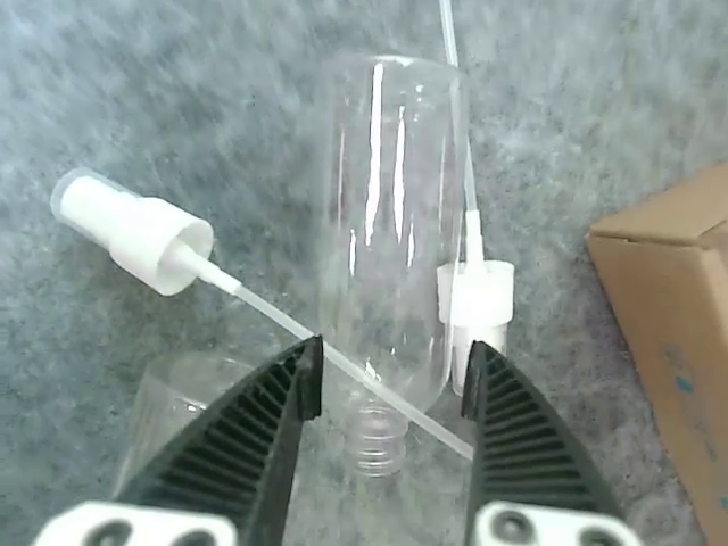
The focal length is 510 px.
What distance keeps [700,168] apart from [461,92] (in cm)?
8.5

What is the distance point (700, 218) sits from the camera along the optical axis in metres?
0.13

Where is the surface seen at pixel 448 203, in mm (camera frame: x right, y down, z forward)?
(24, -23, 163)

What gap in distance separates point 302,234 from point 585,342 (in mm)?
103

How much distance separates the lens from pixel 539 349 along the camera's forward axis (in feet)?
0.58

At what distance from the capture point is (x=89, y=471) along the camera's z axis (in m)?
0.17

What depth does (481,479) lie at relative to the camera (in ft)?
0.29

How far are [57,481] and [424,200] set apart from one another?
148 millimetres

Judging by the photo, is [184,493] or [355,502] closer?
[184,493]

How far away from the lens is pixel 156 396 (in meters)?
0.16

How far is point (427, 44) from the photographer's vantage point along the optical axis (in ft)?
0.53

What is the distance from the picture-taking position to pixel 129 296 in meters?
0.16

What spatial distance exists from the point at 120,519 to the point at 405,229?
11.0 cm

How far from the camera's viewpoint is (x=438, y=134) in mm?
161

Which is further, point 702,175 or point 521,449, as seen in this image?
point 702,175

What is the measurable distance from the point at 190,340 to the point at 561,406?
12.7cm

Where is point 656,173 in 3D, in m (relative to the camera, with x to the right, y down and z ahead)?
(0.094, -0.034, 0.172)

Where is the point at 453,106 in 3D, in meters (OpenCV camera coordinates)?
(0.025, -0.053, 0.162)

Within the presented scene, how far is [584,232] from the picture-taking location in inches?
6.77

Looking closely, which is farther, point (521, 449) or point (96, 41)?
point (96, 41)

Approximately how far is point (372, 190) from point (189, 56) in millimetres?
68
